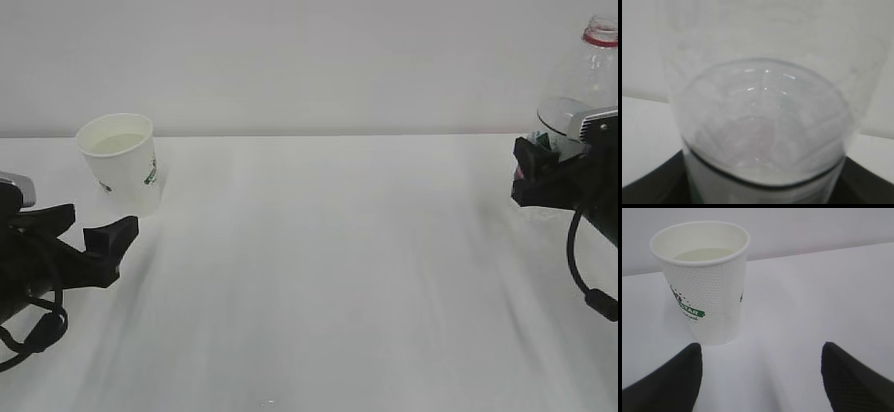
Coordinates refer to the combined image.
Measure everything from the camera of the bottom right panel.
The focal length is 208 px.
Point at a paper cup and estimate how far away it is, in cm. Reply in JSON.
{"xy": [704, 280], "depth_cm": 16.9}
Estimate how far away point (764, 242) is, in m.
0.40
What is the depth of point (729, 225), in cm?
21.2
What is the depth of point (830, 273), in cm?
36.5
